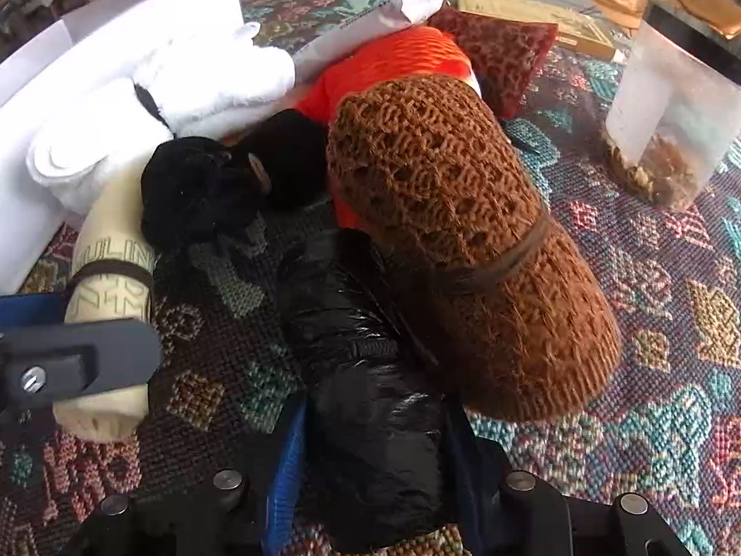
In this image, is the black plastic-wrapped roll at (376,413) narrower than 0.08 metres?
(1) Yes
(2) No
1
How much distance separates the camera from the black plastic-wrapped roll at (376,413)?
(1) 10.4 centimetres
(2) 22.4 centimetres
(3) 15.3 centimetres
1
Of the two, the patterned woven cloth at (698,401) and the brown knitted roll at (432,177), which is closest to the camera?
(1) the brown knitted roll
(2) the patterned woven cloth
1
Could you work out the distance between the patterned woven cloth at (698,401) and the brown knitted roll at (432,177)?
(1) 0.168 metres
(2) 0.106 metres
1
